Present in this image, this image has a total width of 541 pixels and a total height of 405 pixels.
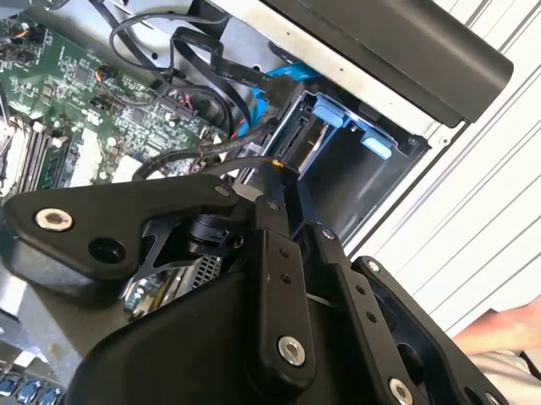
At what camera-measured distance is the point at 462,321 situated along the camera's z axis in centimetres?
42.4

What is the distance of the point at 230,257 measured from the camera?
0.370 ft

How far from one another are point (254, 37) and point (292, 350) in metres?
0.197

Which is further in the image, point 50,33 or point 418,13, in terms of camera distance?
point 50,33

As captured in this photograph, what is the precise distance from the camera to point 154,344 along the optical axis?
0.061 metres

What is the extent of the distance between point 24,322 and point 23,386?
0.379 meters

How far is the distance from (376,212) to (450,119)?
5.9 centimetres

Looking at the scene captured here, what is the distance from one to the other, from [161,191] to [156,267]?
2.3cm

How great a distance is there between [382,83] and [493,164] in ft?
0.795

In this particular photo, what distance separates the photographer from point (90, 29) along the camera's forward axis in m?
0.301

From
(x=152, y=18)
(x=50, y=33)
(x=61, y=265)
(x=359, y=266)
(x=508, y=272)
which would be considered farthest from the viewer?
(x=508, y=272)

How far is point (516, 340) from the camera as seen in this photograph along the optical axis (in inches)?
19.96

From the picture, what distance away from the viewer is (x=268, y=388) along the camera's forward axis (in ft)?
0.200

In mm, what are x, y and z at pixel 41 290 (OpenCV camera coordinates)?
(-44, 18, 65)

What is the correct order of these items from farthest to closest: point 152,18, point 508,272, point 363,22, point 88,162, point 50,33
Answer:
point 508,272
point 88,162
point 50,33
point 152,18
point 363,22

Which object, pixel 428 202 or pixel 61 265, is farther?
pixel 428 202

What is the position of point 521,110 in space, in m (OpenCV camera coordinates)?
(0.228, -0.082, 0.299)

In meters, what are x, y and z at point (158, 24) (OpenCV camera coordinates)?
(-0.071, -0.113, 0.212)

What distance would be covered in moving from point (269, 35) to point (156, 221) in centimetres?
10.0

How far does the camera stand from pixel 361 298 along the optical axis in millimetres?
91

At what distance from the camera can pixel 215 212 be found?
0.105m

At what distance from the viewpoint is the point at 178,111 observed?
31.2 cm

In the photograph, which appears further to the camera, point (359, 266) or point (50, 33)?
point (50, 33)
